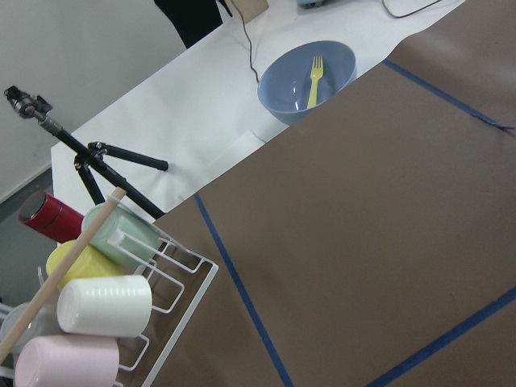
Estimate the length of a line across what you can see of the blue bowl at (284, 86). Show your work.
Actual size ~ 18.9 cm
Edges: (264, 105), (348, 47)
Size in the image = sqrt((348 - 264)**2 + (105 - 47)**2) = 102 px
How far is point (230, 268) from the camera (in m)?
0.53
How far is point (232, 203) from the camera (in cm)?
59.5
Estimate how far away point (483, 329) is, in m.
0.37
